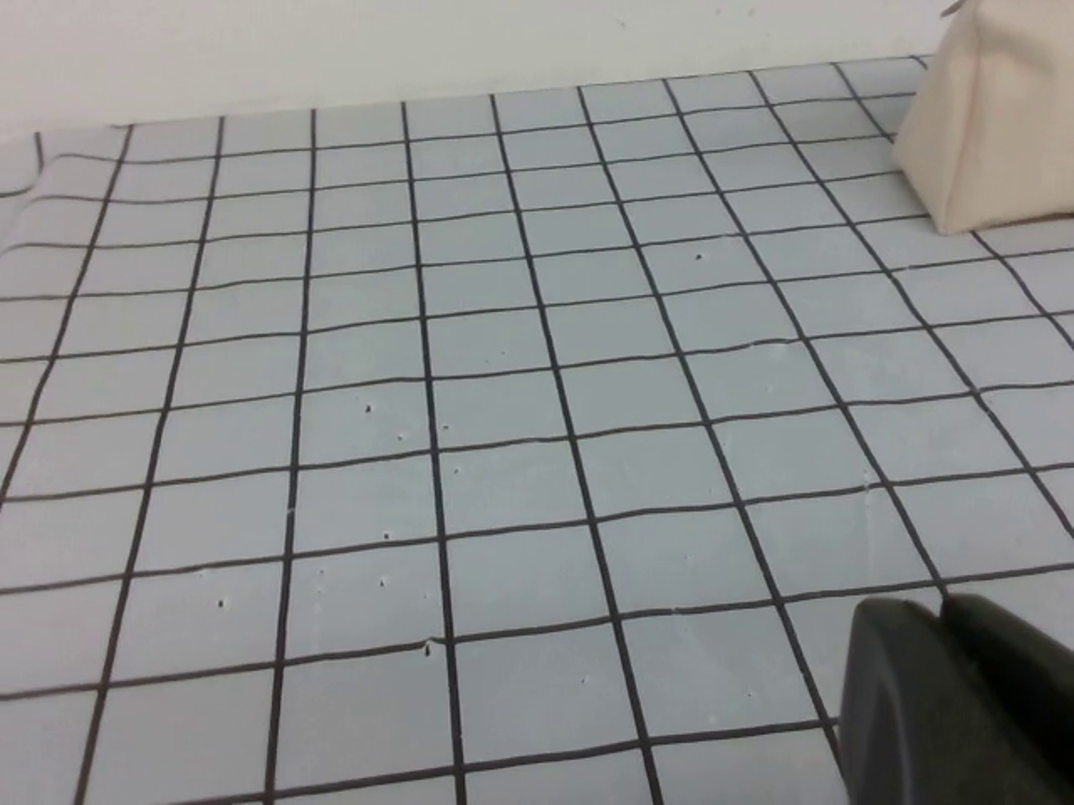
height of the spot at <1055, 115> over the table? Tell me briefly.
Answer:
Measured up from the table, the spot at <1055, 115> is at 38 mm.
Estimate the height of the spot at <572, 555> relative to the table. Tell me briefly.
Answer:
The spot at <572, 555> is 0 mm above the table.
